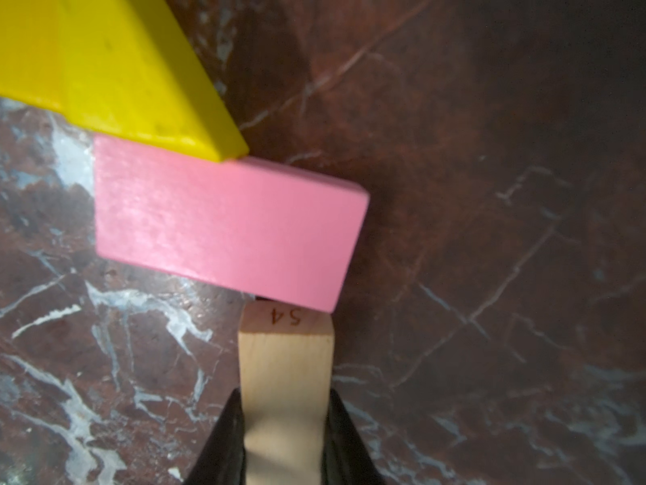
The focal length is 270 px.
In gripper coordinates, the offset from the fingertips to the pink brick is 0.014 metres to the left, 0.062 metres up and 0.005 metres back.
